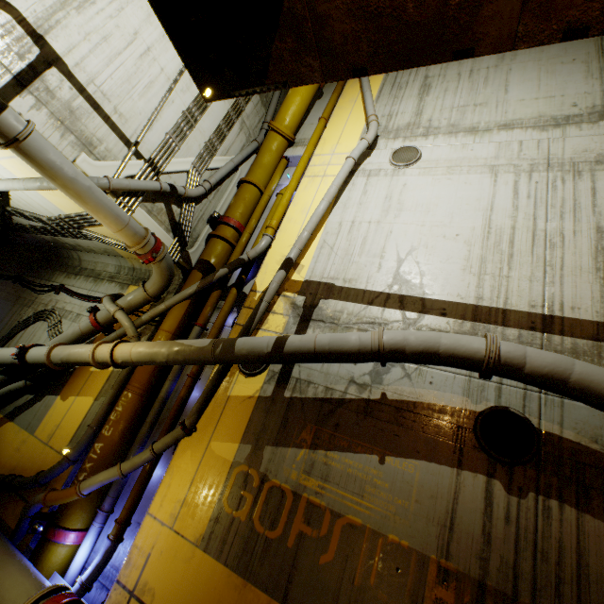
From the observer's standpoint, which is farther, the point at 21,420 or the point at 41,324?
the point at 41,324

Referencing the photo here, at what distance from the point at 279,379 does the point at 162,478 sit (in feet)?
9.80

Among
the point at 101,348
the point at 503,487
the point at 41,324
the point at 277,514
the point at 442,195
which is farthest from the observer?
the point at 41,324

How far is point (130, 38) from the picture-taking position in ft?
20.9

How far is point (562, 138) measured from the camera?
6.83 metres

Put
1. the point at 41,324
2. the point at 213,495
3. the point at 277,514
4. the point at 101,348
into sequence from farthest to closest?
the point at 41,324 → the point at 101,348 → the point at 213,495 → the point at 277,514

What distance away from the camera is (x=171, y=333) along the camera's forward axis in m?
7.53

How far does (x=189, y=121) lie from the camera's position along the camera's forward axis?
7.83 m

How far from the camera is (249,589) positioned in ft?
15.3

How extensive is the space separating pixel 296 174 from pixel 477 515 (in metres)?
8.42

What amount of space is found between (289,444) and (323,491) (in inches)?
37.5

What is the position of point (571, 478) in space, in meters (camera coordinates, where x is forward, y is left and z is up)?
(4.12, -3.68, -2.42)

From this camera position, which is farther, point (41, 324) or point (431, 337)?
point (41, 324)

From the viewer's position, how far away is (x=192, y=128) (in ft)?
26.0

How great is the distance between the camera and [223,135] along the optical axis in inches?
351

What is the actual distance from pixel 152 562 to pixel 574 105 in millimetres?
13107

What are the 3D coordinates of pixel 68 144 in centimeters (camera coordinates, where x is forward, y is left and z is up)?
(569, 440, 296)

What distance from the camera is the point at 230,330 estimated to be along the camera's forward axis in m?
7.78

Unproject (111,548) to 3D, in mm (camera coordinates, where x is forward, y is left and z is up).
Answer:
(5719, 3601, -4673)

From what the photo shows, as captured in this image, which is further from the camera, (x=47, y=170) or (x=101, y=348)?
(x=101, y=348)

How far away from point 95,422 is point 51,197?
5.43m

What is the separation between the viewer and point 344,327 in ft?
20.7

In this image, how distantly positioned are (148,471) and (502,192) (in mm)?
9632
